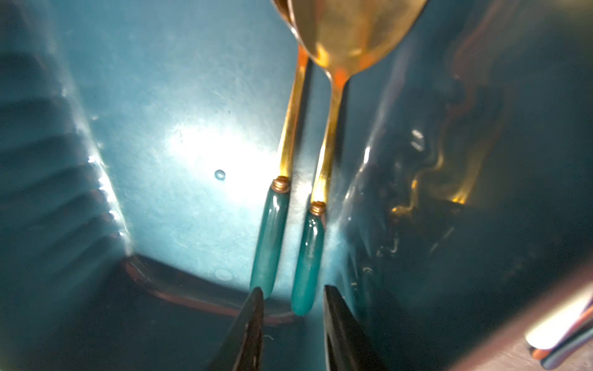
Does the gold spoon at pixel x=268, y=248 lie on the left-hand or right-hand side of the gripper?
Left.

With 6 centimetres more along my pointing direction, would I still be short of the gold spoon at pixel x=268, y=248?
Nope.

